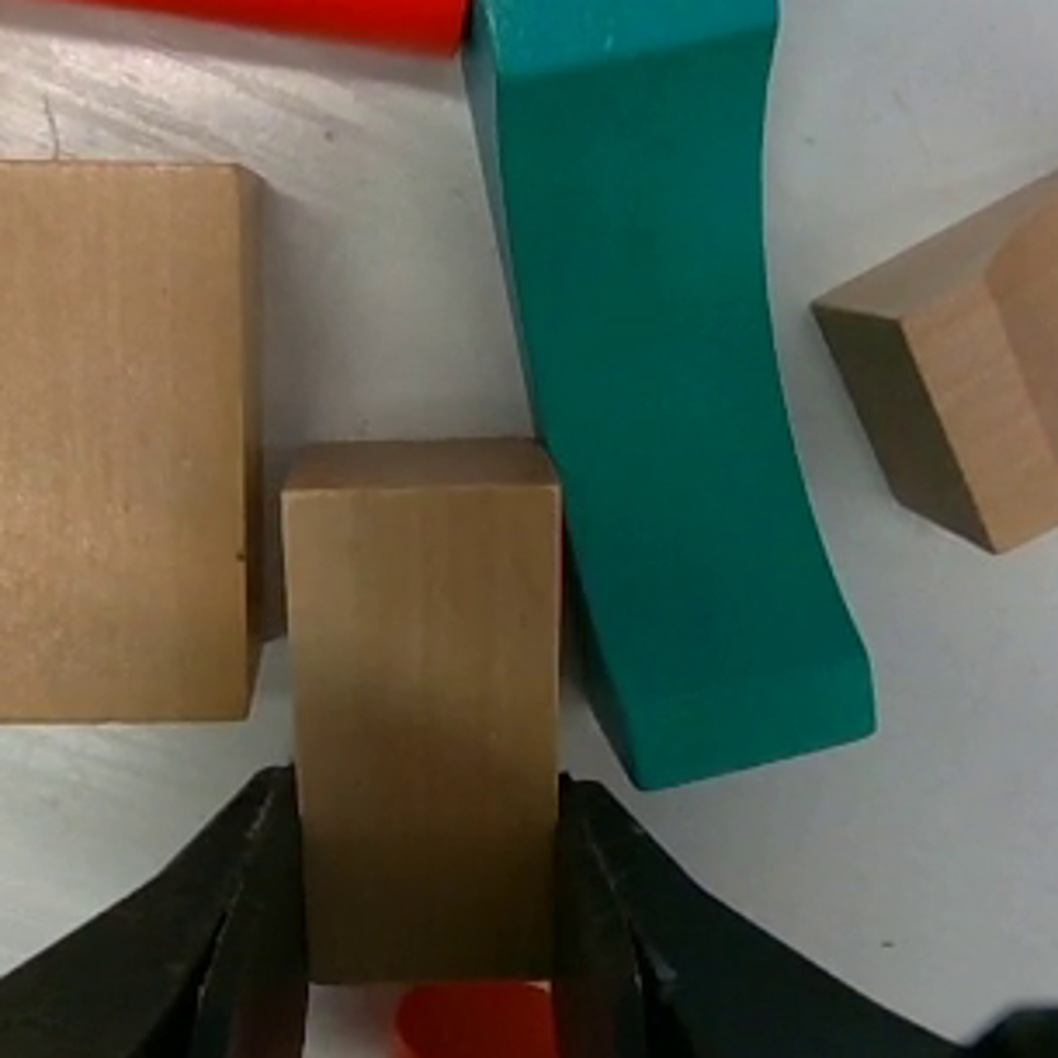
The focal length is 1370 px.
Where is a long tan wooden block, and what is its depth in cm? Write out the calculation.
Position in the image: (421, 542)
Edge pixels: (296, 711), (556, 711)
Span in pixels = 556 - 296 = 260 px
Physical span ≈ 2.4 cm
Distance from the camera = focal length * physical span / span in pixels = 1370 * 2.4 / 260 = 12.6 cm
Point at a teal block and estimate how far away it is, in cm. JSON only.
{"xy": [622, 57], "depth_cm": 11.2}
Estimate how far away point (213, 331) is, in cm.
11.6
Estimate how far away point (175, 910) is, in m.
0.102
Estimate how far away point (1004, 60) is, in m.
0.137
